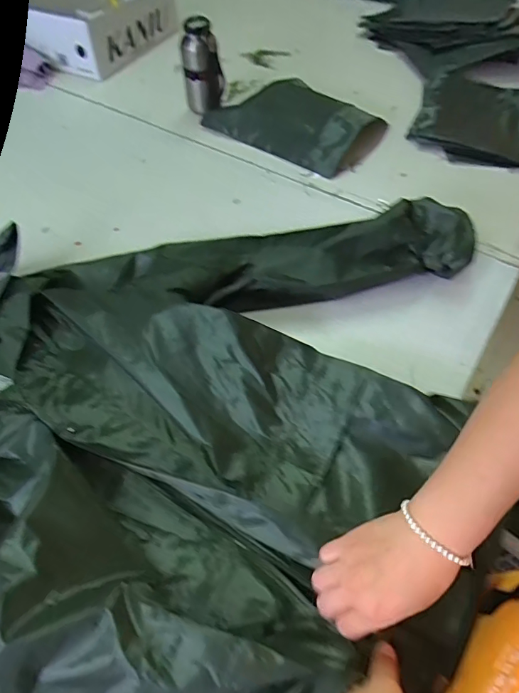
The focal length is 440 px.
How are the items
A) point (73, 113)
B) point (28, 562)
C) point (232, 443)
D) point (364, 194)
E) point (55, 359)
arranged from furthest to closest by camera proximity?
point (73, 113) > point (364, 194) > point (55, 359) > point (232, 443) > point (28, 562)

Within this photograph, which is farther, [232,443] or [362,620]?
[232,443]

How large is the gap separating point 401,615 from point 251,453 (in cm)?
22.0

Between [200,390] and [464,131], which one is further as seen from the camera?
[464,131]

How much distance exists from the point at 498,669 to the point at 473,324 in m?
0.425

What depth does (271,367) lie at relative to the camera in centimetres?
55.1

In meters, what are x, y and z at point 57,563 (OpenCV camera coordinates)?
(-0.180, 0.194, 0.397)

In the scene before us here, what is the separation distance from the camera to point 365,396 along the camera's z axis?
51.6 centimetres

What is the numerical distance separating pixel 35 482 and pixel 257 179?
624mm

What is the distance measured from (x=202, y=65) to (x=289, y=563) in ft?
2.932

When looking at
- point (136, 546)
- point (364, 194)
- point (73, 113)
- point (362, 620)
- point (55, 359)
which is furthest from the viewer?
point (73, 113)

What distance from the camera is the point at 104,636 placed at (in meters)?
0.354

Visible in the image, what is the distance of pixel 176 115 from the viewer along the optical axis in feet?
3.090

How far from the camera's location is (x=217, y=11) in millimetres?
1164

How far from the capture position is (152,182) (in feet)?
2.694

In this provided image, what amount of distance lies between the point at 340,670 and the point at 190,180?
2.483 feet

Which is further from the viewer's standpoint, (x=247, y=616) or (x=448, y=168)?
(x=448, y=168)

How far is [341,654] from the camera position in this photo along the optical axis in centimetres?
36.1

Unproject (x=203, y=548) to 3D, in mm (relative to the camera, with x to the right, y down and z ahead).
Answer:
(-55, 201, 441)

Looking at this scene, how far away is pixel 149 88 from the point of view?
39.09 inches

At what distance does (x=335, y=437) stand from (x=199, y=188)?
0.541 m

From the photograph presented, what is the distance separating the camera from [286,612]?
1.321 ft

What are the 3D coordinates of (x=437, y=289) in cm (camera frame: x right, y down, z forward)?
(26.2, -8.4, 65.3)
